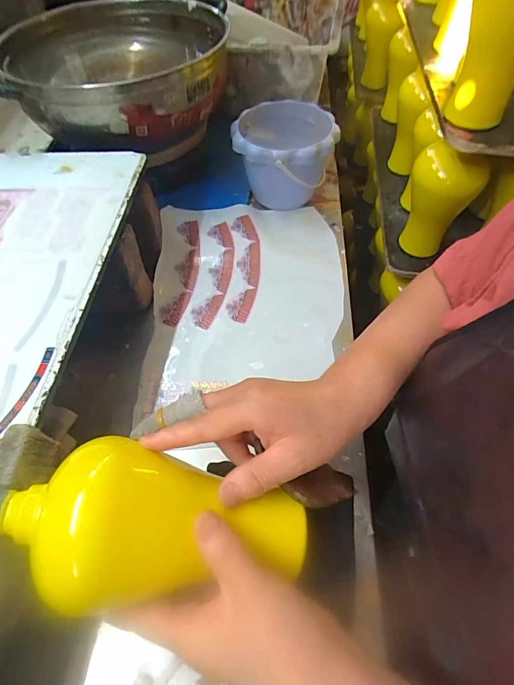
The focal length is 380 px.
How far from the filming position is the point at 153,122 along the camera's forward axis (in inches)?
20.65

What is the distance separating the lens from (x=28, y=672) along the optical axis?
1.005ft

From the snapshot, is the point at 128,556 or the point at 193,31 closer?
the point at 128,556

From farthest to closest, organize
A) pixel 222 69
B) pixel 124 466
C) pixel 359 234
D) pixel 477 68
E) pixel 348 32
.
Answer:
1. pixel 348 32
2. pixel 359 234
3. pixel 222 69
4. pixel 477 68
5. pixel 124 466

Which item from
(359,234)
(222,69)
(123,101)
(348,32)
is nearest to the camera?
(123,101)

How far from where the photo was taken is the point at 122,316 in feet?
1.668

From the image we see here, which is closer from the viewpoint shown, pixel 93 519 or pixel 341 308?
pixel 93 519

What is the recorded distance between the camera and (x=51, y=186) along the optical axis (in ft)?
1.533

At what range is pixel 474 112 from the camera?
17.76 inches

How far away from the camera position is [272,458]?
0.254 metres

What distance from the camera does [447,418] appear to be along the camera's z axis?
0.258 meters

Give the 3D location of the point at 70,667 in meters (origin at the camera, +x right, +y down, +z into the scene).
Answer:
(-0.154, 0.269, 0.313)

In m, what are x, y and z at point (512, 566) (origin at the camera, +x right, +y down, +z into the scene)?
(0.135, 0.119, 0.197)

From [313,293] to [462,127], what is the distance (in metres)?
0.264

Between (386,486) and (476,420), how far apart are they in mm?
158

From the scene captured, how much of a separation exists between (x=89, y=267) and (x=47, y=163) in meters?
0.226

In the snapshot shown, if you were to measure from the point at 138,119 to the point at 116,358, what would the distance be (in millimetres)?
318

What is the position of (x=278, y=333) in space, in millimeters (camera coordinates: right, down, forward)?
(27, -10, 483)

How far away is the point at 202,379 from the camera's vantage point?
46.2cm

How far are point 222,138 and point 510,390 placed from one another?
70.4cm

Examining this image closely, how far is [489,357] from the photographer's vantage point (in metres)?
0.232

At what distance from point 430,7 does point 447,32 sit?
0.180 metres

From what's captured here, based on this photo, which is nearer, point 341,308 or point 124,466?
point 124,466
